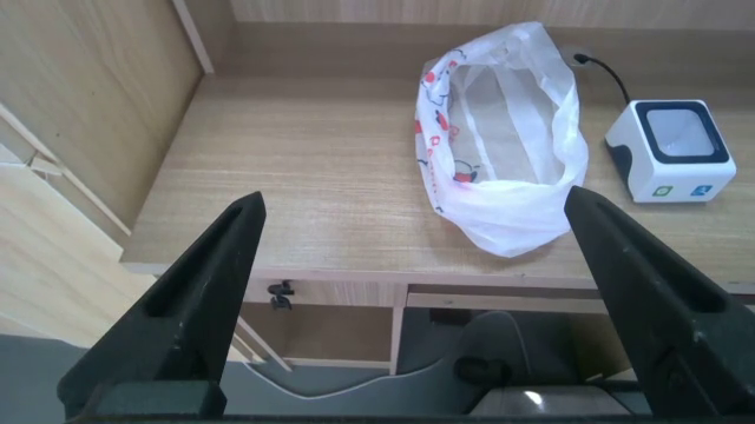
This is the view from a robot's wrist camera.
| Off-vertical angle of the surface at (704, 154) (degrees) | 88 deg |
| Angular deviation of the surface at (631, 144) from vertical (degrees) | 1 deg |
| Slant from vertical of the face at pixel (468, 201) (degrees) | 11 deg |
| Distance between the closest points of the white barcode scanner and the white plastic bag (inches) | 1.6 inches |
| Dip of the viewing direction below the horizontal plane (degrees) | 56 deg |
